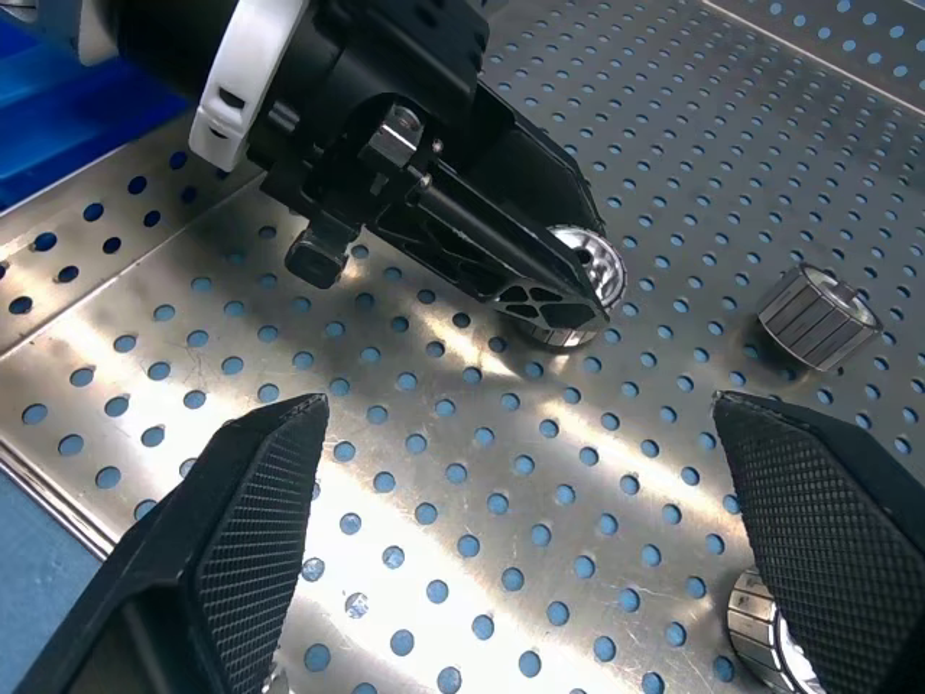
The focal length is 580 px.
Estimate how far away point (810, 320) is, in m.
0.198
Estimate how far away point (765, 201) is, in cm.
27.6
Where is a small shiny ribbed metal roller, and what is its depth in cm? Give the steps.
Position in the image: (817, 317)
Opposite edges: (781, 280), (852, 351)
Span in pixels = sqrt((852 - 781)**2 + (351 - 280)**2) = 100 px
True span ~ 3.4 cm
Distance = focal length * true span / span in pixels = 580 * 3.4 / 100 = 19.7 cm
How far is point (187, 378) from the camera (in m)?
0.175
